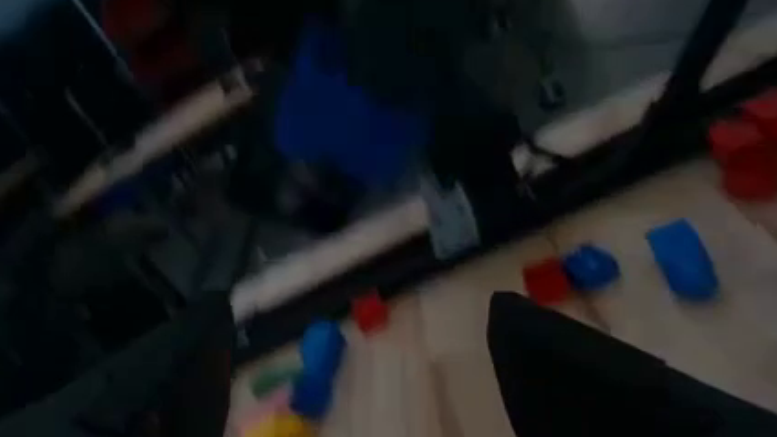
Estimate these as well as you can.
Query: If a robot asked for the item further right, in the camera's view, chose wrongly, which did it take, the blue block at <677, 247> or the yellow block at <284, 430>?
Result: The yellow block
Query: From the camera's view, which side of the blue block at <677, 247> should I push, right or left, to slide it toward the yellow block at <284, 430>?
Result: Right
